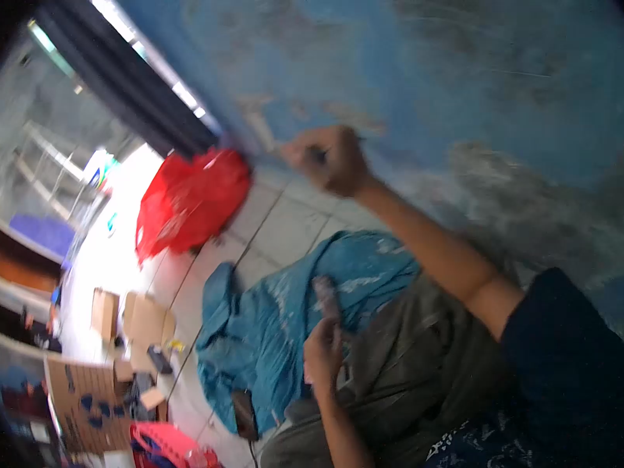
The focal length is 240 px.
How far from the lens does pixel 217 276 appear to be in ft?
2.406

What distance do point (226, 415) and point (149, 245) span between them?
2.369 ft

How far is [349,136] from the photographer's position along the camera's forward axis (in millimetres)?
239

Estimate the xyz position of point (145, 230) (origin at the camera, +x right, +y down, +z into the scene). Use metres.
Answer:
(-0.741, -0.018, 0.884)

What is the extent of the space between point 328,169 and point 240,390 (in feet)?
2.091

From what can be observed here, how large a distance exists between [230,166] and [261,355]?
0.628 m

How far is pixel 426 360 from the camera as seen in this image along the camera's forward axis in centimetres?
31.9

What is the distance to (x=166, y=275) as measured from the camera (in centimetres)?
85.9

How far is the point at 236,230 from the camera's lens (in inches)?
31.59

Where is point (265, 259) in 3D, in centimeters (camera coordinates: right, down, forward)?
(-13.9, 7.5, 70.9)

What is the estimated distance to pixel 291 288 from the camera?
1.990 ft

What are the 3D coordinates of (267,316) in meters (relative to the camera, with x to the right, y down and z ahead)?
(-0.118, 0.215, 0.602)

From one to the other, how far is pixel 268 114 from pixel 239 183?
0.328 meters

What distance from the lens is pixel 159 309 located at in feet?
2.668

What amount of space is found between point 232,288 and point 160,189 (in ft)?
1.860

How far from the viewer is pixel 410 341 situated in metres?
0.343

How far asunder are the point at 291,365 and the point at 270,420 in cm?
19.6

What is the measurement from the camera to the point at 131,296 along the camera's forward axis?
889mm
